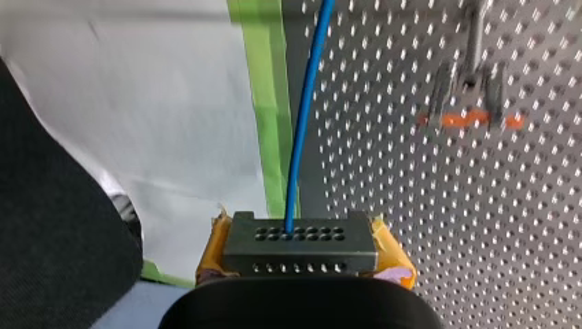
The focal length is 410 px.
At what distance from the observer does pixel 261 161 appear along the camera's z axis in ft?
1.51

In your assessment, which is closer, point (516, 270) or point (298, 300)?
point (298, 300)

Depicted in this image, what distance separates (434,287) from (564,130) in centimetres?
23.1

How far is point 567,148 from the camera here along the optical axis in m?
0.33

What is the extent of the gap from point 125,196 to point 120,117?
0.18 meters

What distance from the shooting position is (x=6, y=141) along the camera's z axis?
531mm

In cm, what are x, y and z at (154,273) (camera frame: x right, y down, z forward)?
(-24.5, 17.3, 73.5)

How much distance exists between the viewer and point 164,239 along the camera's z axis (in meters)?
0.66

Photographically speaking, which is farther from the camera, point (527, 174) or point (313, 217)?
point (313, 217)

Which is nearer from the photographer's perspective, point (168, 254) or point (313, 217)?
point (313, 217)

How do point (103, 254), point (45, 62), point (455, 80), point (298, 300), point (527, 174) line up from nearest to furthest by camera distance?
point (298, 300)
point (455, 80)
point (527, 174)
point (45, 62)
point (103, 254)

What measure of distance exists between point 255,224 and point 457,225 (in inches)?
13.41

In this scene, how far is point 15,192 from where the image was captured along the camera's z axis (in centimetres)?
53.4

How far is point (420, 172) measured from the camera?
0.39 metres

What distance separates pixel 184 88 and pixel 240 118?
7.0cm

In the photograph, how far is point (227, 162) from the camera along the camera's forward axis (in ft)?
1.61

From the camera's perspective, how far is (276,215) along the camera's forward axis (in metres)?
0.51

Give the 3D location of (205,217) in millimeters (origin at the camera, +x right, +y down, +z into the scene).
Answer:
(-122, 57, 575)

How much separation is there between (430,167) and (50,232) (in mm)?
511

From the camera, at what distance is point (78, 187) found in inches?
24.16

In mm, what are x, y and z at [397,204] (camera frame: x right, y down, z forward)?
(108, 30, 426)

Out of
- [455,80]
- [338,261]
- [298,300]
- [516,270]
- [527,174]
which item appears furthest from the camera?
[516,270]

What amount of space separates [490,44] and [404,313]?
11.33 inches
